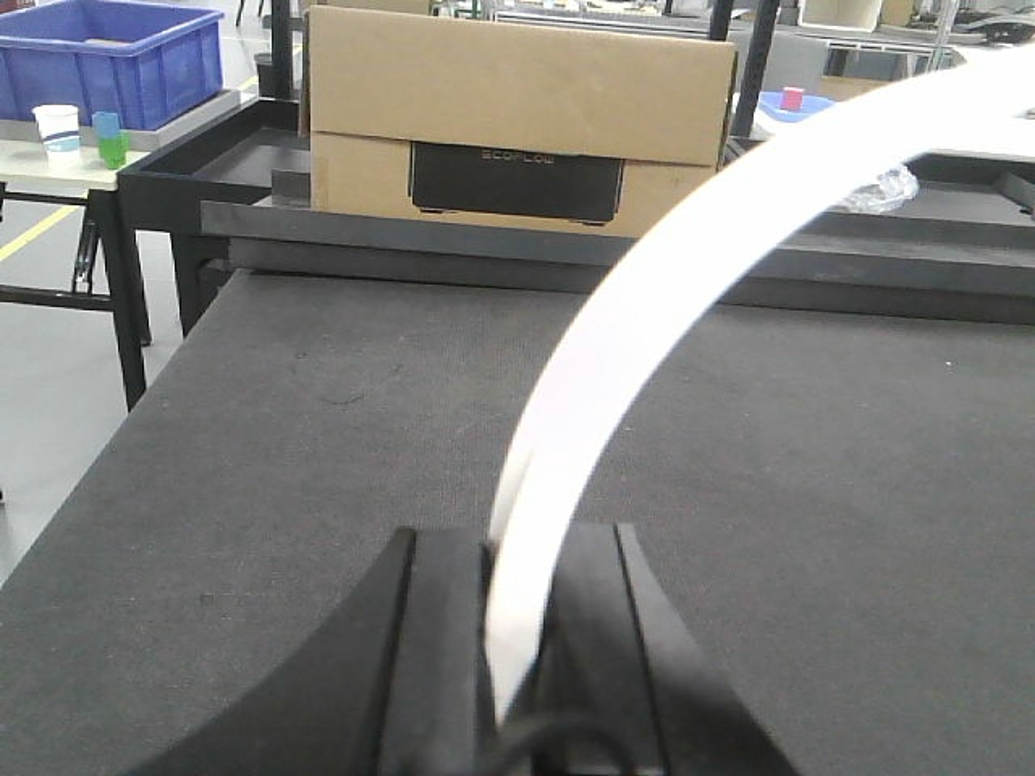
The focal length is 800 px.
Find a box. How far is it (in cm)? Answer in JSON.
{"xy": [518, 105], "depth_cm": 86.4}
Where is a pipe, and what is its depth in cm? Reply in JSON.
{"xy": [680, 267], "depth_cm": 9.1}
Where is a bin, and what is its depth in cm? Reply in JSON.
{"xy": [105, 57], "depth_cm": 129.7}
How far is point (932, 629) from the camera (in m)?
0.529
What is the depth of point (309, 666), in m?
0.079
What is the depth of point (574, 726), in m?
0.078
